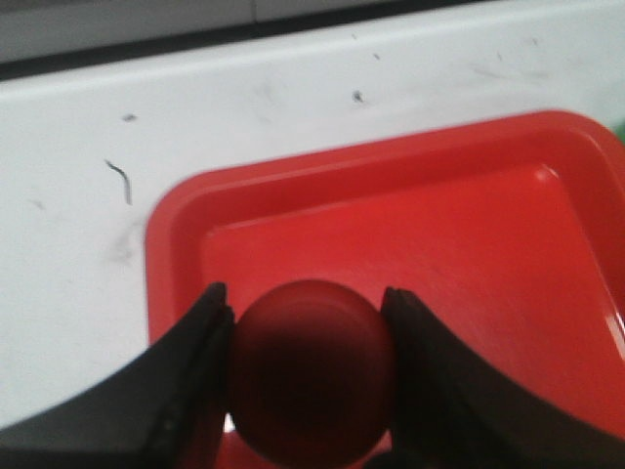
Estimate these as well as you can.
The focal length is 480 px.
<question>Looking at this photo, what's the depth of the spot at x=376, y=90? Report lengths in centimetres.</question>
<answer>Its depth is about 31.7 centimetres.</answer>
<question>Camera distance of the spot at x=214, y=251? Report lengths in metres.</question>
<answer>Its depth is about 0.271 metres.</answer>
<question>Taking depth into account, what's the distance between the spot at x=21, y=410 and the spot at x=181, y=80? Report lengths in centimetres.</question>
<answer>About 21.1 centimetres.</answer>
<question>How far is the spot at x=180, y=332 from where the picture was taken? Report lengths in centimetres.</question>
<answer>The camera is 9.3 centimetres from the spot at x=180, y=332.</answer>
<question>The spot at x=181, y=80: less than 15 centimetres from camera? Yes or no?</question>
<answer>no</answer>
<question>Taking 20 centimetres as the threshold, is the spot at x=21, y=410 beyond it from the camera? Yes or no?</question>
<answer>yes</answer>
